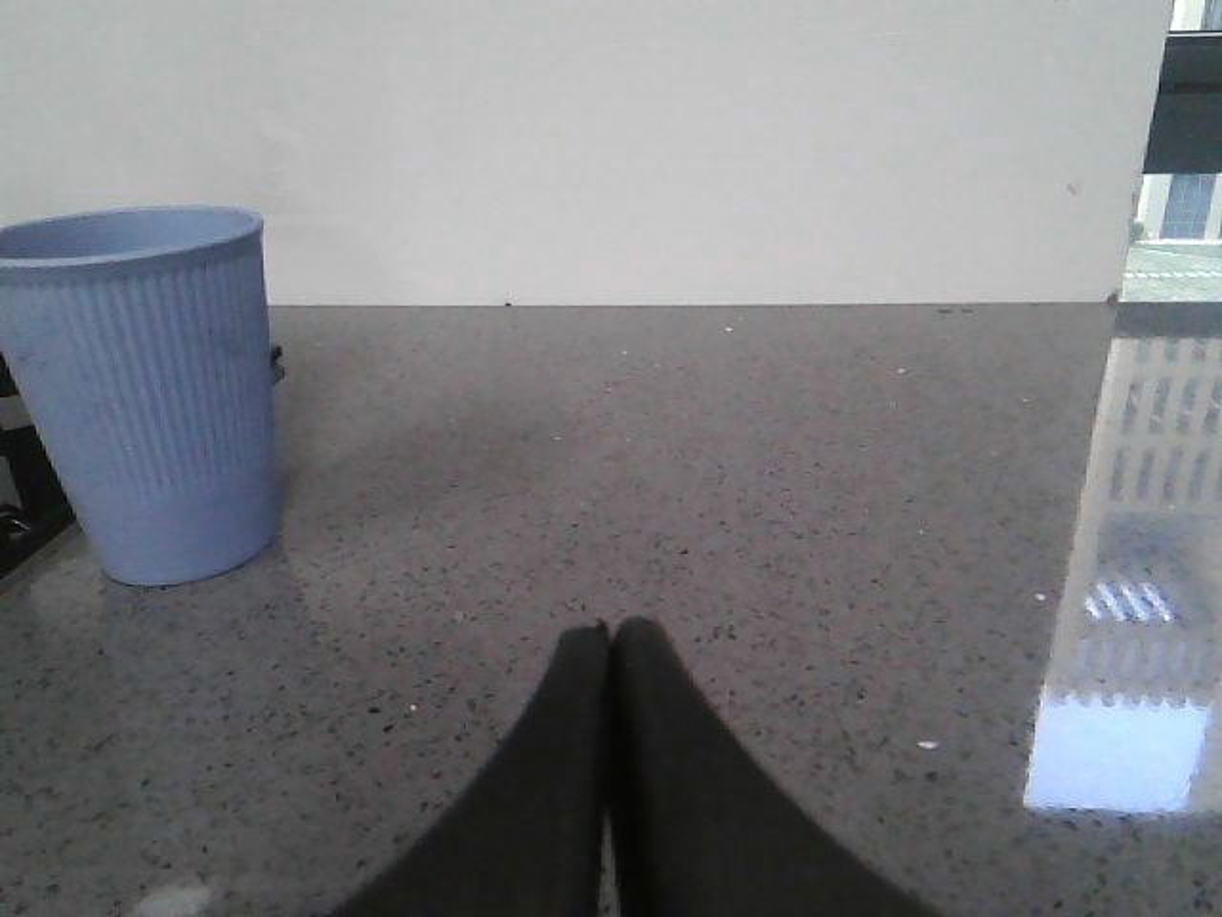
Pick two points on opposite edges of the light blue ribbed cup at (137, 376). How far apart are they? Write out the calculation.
Real span ≈ 12.3 cm
Endpoints: (126, 211), (151, 582)
Span in pixels = sqrt((151 - 126)^2 + (582 - 211)^2) = 372 px
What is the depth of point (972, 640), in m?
0.261
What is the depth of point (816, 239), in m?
0.550
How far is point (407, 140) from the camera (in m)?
0.550
